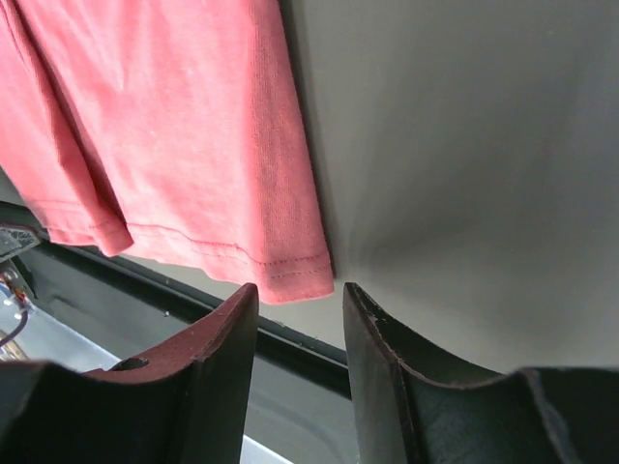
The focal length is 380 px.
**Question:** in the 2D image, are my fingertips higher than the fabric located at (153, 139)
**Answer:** no

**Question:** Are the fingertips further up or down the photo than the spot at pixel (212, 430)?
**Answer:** up

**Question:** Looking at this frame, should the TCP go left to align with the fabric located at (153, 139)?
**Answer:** yes

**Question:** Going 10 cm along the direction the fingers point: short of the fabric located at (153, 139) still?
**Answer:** no

